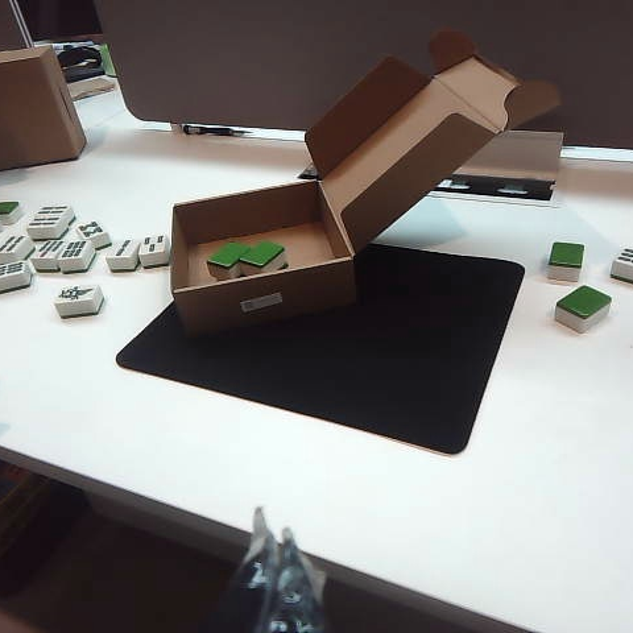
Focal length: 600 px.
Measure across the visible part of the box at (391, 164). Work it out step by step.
Actual size ≈ 42.0 cm
Endpoints: (179, 312), (515, 78)
Apparent size = √((515 - 179)² + (312 - 78)²) = 409 px
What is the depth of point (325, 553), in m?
0.43
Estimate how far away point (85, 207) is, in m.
0.92
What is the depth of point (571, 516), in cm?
42.9
